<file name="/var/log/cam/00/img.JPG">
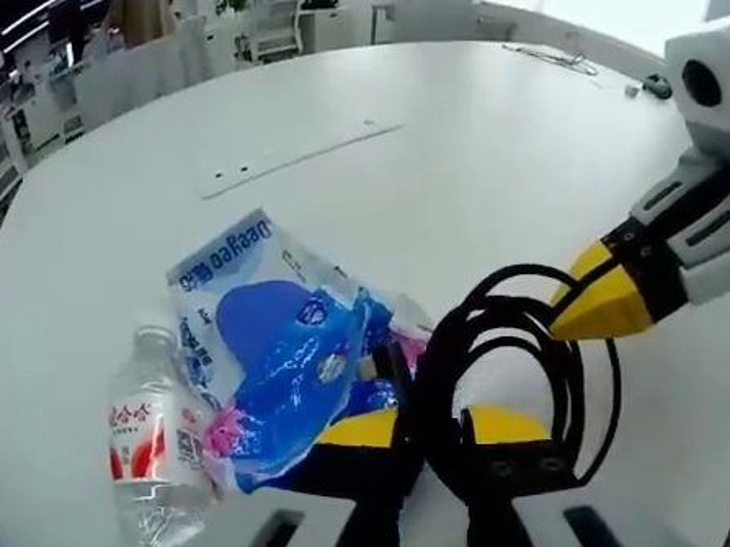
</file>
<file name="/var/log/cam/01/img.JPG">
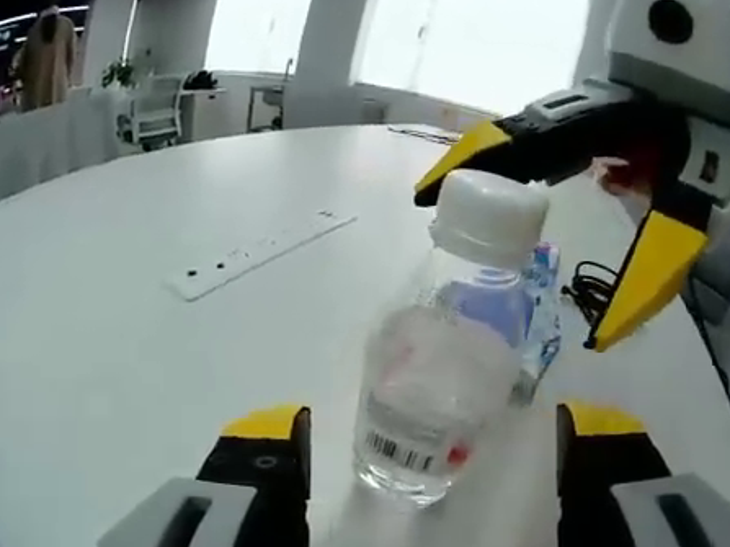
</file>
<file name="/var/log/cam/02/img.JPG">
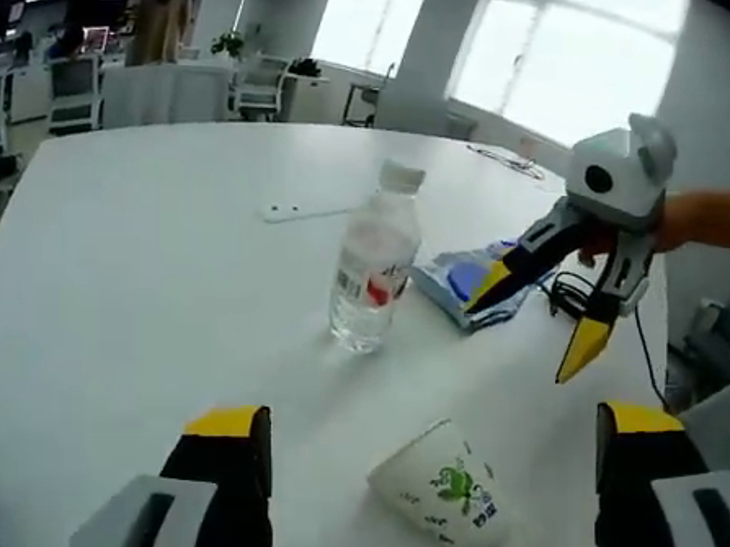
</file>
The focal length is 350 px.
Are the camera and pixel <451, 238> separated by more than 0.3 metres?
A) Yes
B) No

A)

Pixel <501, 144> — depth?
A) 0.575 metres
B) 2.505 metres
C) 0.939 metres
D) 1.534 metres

B)

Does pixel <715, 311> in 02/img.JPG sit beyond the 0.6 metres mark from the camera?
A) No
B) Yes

B)

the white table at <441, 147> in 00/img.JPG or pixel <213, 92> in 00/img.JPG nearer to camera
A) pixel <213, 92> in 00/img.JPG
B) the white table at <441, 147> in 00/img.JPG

B)

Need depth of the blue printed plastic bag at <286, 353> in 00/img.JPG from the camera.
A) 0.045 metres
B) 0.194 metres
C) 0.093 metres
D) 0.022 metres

B)

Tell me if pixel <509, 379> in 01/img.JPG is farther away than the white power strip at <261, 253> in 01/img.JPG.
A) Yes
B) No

B)

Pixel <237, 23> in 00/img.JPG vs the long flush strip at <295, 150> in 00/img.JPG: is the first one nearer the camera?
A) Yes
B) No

B)

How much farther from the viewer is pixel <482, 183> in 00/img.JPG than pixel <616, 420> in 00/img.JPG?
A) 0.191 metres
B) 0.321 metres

A)

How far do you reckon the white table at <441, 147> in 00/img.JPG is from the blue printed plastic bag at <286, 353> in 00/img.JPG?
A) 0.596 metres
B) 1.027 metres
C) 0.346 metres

C)

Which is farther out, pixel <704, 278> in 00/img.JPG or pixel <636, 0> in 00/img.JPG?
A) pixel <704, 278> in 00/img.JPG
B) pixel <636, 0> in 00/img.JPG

B)

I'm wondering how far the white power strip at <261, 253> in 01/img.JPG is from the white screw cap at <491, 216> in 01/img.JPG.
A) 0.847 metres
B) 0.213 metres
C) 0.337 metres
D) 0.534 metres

C)

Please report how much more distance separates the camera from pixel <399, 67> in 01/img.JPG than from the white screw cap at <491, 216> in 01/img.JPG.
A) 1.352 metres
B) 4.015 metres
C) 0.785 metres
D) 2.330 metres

D)

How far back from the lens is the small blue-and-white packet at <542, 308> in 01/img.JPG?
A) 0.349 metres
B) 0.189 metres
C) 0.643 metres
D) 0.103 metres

A)

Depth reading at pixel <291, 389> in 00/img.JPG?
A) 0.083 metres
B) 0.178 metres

B)

